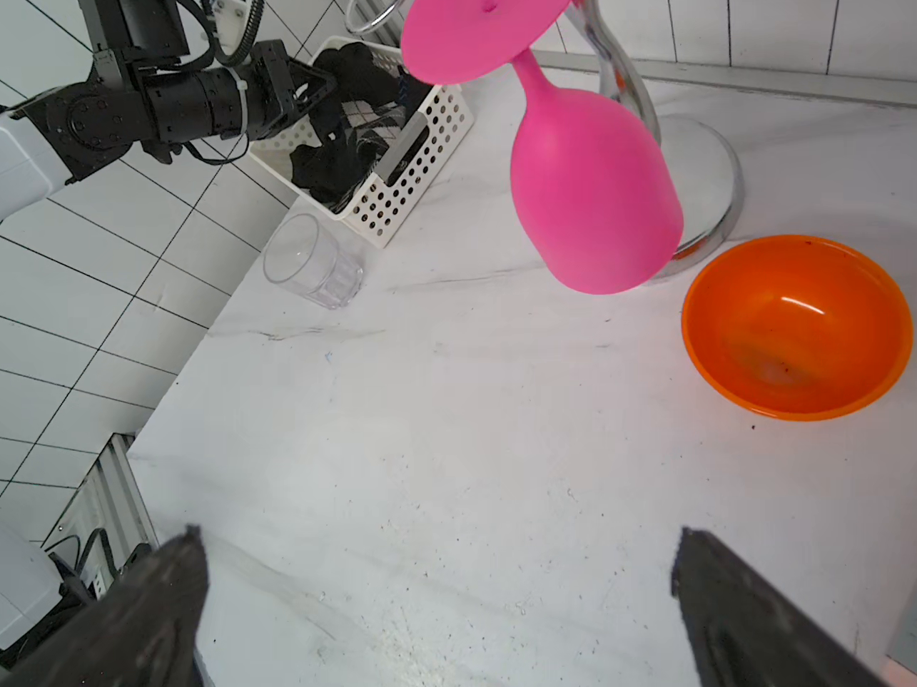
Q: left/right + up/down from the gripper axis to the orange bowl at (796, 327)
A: Right by 24 centimeters, then down by 8 centimeters.
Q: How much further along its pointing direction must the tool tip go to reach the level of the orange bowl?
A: 22 centimeters.
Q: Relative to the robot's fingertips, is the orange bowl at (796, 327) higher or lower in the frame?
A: Higher.
